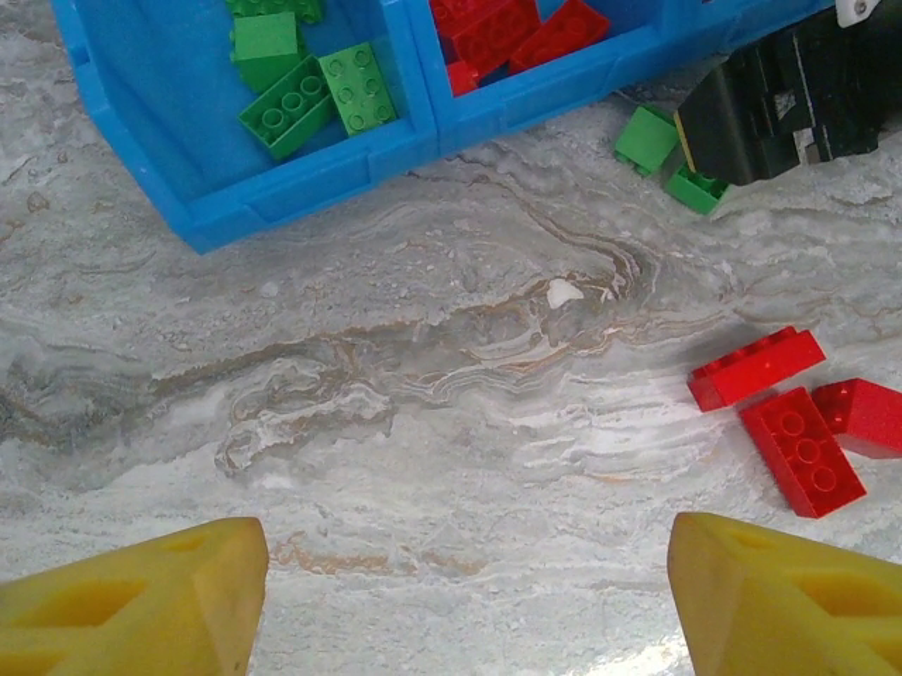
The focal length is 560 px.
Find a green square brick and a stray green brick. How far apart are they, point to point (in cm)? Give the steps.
Green square brick: pixel (268, 41), depth ~ 34.0 cm
Stray green brick: pixel (296, 106), depth ~ 35.0 cm
Difference in the image plane ~ 3.9 cm
Depth difference = 35.0 - 34.0 = 1.0 cm
Straight-line distance = sqrt(difference in the image plane**2 + depth difference**2) = sqrt(3.9**2 + 1.0**2) = 4.0 cm
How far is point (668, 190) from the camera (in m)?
0.351
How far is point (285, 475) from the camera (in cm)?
31.5
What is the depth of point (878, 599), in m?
0.067
